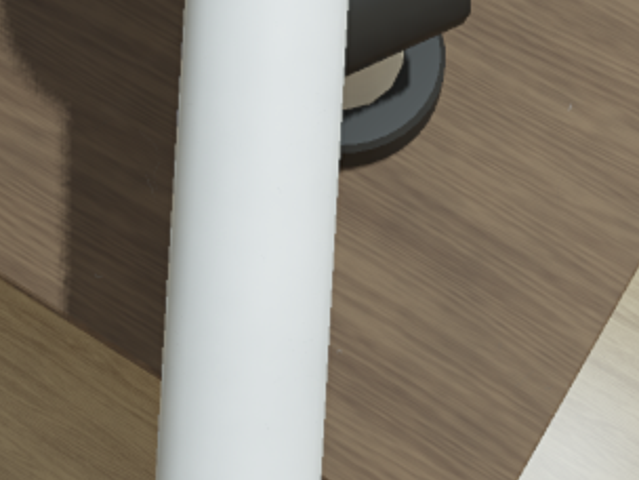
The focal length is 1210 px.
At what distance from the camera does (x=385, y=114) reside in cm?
78.8

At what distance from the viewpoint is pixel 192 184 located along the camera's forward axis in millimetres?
576

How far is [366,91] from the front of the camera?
77.0 centimetres

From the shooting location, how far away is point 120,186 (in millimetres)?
813

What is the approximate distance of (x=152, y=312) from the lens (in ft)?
2.585

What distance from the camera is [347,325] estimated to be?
783 mm

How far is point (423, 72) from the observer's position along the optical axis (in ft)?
2.612

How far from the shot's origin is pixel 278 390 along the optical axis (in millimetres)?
567
